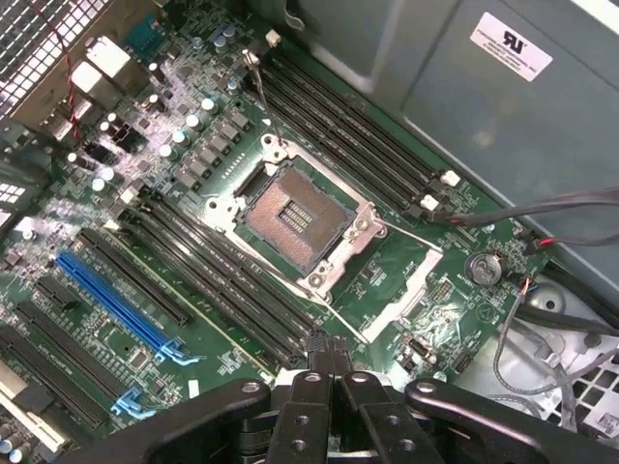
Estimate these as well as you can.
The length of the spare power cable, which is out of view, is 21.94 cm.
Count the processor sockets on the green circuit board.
There is one processor socket on the board.
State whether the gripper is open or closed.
The gripper appears to be closed.
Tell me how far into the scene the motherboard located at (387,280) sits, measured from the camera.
24.5 centimetres
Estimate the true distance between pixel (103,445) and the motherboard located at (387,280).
19.3 centimetres
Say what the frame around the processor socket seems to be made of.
The frame around the processor socket seems to be made of metal.
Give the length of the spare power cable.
21.94 cm
